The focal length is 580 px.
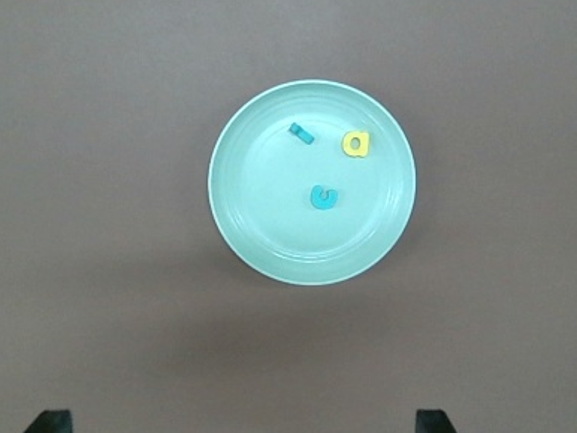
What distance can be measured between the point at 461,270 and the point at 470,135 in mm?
139

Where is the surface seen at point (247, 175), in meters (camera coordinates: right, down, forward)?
(-0.040, -0.040, 0.563)

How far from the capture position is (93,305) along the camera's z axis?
58.6 centimetres

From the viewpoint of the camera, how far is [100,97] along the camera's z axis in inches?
21.69

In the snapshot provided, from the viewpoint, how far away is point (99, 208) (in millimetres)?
569

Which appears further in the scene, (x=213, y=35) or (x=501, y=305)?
(x=501, y=305)

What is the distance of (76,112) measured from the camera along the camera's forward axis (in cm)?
55.2

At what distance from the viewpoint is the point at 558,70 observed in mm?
569

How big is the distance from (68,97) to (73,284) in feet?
0.608

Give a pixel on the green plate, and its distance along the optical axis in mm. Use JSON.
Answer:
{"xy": [271, 220], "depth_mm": 572}

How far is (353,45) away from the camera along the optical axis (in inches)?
21.83

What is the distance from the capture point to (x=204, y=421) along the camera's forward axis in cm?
61.4

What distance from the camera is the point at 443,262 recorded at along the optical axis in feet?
1.959

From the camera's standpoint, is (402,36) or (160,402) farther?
(160,402)

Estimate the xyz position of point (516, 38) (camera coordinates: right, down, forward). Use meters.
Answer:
(0.222, -0.175, 0.561)

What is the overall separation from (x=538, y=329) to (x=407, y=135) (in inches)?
9.92

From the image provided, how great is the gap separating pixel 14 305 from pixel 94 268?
91 millimetres
